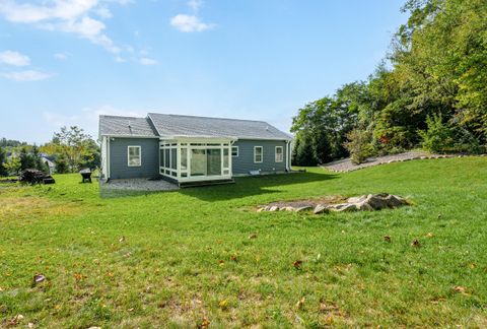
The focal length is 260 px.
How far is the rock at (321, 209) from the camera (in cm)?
589.3
